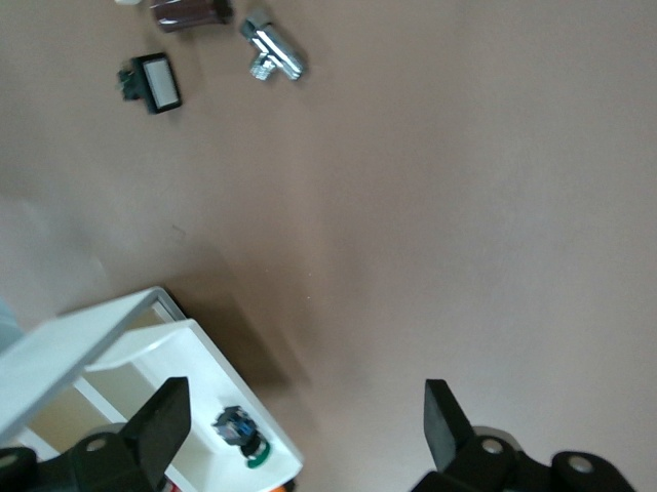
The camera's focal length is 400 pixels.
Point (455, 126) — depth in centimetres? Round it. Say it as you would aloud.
Thirty-one centimetres.
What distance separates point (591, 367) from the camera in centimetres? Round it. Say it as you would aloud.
Thirty-nine centimetres.
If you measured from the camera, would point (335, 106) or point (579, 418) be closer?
Point (335, 106).
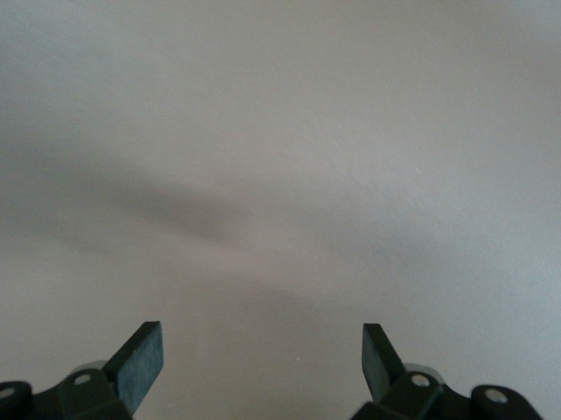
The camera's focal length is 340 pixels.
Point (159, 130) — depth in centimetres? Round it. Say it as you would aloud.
Twenty-three centimetres.
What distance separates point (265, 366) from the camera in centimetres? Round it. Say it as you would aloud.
Twenty-nine centimetres.
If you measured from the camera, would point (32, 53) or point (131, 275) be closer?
Point (32, 53).
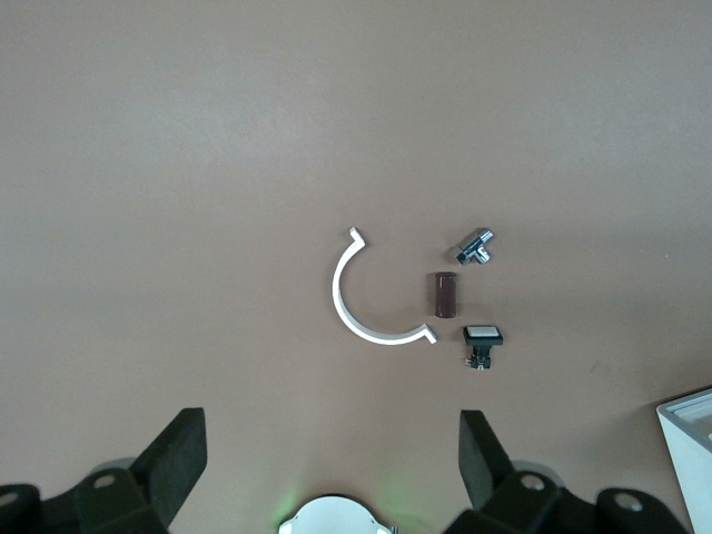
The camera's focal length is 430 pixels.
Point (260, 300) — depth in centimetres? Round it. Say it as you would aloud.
Sixty-four centimetres.
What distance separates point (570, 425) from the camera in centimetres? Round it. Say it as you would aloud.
Sixty-six centimetres.
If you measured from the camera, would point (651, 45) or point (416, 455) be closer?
Point (651, 45).
